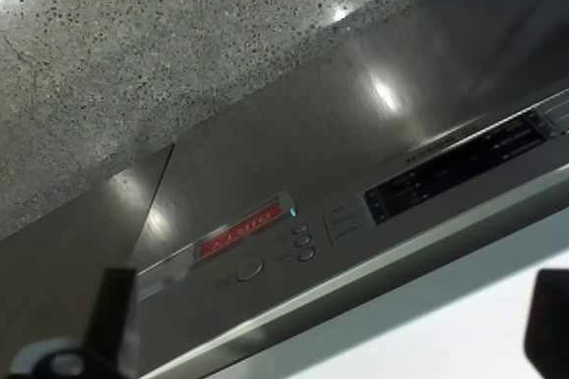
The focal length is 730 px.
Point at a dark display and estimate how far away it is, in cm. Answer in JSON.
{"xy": [516, 137], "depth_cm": 44.8}
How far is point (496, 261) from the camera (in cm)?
39.7
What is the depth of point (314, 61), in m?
1.10
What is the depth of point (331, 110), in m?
0.80
